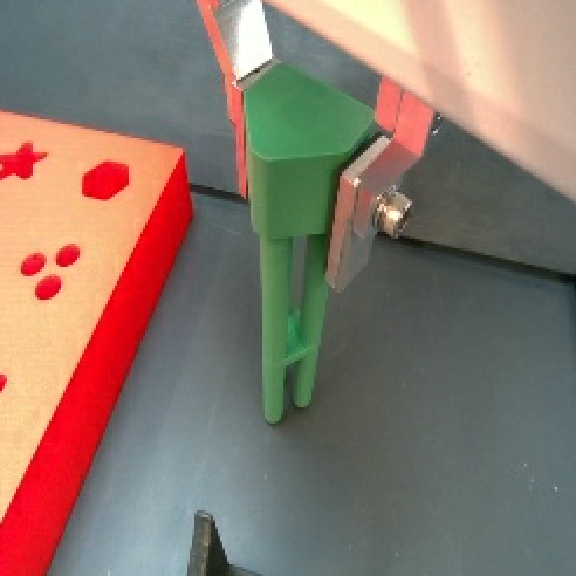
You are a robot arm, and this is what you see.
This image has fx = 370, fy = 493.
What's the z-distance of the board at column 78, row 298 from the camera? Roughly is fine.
8 in
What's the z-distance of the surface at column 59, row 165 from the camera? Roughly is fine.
10 in
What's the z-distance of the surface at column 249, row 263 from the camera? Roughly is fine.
11 in
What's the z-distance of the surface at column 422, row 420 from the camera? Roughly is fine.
9 in
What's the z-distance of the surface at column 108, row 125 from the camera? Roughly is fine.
13 in
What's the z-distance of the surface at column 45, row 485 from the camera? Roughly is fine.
7 in
